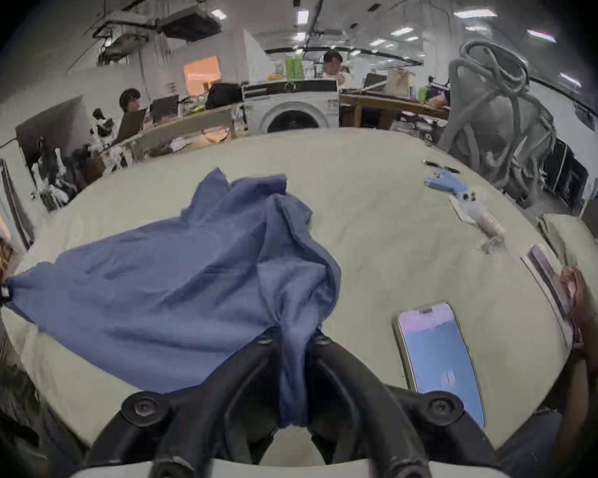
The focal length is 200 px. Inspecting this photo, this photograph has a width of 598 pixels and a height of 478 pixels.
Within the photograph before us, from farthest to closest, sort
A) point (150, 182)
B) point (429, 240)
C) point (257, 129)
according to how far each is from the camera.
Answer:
point (257, 129) > point (150, 182) > point (429, 240)

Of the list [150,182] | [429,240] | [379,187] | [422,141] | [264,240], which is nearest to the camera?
[264,240]

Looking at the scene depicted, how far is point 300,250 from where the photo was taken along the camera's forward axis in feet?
0.664

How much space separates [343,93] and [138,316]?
4.486ft

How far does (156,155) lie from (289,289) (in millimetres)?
1782

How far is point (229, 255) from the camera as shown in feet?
0.641

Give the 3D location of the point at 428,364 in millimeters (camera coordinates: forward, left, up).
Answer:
(126, -116, -109)

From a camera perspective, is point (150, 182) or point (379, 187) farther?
point (150, 182)

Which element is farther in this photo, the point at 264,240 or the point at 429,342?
the point at 264,240

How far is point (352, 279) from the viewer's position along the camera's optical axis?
0.208 metres

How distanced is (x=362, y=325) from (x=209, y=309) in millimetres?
143

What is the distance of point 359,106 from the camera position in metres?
1.059

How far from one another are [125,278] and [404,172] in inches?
23.03

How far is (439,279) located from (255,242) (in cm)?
22.2

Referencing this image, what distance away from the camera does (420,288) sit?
0.192 metres

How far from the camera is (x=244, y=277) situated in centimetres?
18.5

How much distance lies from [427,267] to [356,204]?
0.156 metres

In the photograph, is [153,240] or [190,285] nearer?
[190,285]

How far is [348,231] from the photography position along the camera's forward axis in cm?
27.0

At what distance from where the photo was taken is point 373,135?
29.61 inches

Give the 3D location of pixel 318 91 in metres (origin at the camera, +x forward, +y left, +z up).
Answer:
(0.974, -0.125, 0.896)

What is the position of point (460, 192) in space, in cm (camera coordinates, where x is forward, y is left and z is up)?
(35.4, -38.0, 11.2)

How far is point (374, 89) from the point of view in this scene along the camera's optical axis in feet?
3.192
